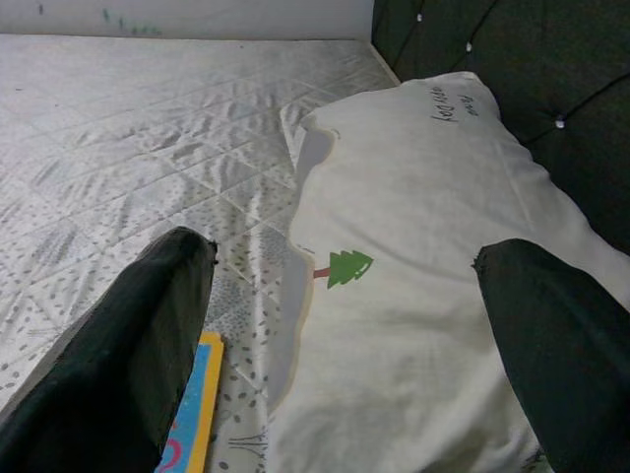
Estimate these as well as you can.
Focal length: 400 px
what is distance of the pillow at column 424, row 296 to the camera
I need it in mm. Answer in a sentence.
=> From the lens, the pillow at column 424, row 296 is about 311 millimeters away.
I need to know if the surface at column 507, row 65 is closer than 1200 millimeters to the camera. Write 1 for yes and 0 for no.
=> 1
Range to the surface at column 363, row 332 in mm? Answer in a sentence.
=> Relative to the camera, the surface at column 363, row 332 sits at a depth of 322 millimeters.
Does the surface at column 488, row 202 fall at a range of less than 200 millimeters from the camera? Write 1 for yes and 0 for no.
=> 0
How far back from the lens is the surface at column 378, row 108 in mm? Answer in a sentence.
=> The picture puts the surface at column 378, row 108 at a depth of 548 millimeters.
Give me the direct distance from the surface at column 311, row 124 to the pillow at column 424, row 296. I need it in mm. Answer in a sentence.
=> The direct distance between the surface at column 311, row 124 and the pillow at column 424, row 296 works out to 377 millimeters.
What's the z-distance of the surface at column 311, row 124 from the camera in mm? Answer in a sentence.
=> Looking through the camera, the surface at column 311, row 124 is about 609 millimeters away.
